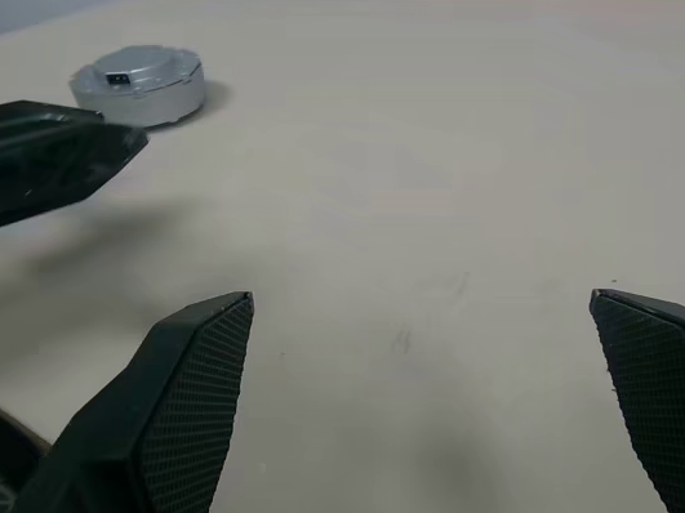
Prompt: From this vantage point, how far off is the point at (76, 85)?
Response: 0.317 m

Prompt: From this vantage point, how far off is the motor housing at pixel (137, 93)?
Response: 0.311 m

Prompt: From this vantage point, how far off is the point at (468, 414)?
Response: 0.155 m

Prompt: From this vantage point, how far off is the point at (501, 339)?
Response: 0.179 m

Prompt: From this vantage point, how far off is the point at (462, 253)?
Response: 0.220 m

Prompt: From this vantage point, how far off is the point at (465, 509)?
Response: 0.132 m

